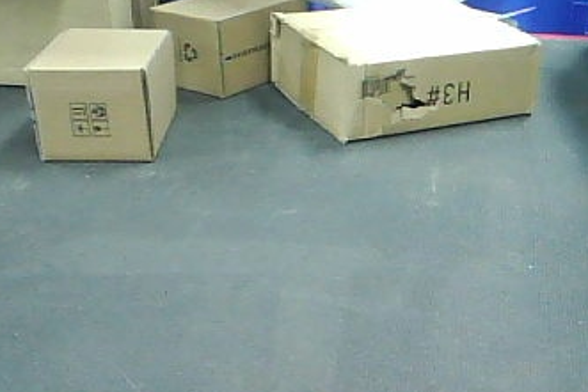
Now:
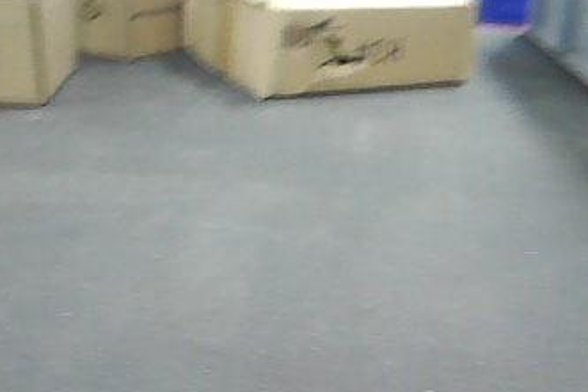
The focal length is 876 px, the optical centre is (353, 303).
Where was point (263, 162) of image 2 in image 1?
[346, 220]
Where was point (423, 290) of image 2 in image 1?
[483, 365]
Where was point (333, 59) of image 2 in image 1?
[407, 103]
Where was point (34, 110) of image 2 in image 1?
[146, 166]
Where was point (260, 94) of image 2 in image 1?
[341, 138]
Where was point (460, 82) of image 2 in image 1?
[528, 115]
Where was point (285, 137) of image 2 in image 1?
[364, 189]
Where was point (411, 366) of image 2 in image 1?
out of view
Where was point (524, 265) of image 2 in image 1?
[573, 336]
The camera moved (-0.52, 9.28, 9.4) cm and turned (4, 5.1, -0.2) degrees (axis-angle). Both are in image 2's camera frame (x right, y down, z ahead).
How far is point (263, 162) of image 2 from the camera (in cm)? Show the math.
Match in image 1: (346, 220)
Lens distortion: small
With the camera's turn undone = (346, 220) rotated by (-4, -5.1, 0.2) degrees = (268, 281)
Disparity in y = 281 - 162 = 119 px
Pixels from centre = 281 - 303 = -22 px
Depth = (focal length * move down - pixels from centre * move ahead) / disparity = (876 * 9.28 - (-22) * 9.4) / 119 = (8129.28 - (-206.8)) / 119 = 8336.08 / 119 = 70.1 cm
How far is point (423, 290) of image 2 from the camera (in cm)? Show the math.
Match in image 1: (483, 365)
Lens distortion: small
With the camera's turn undone = (483, 365) rotated by (-4, -5.1, 0.2) degrees = (404, 426)
Disparity in y = 426 - 290 = 136 px
Pixels from centre = 426 - 303 = 123 px
Depth = (focal length * move down - pixels from centre * move ahead) / disparity = (876 * 9.28 - 123 * 9.4) / 136 = (8129.28 - 1156.2) / 136 = 6973.08 / 136 = 51.3 cm
